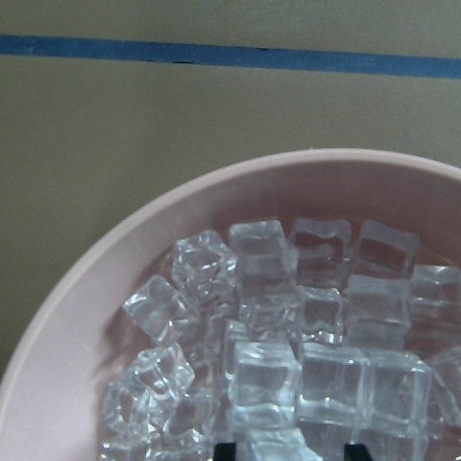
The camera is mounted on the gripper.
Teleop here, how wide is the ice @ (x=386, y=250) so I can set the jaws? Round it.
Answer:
2 cm.
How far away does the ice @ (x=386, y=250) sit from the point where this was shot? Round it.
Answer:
18 cm.
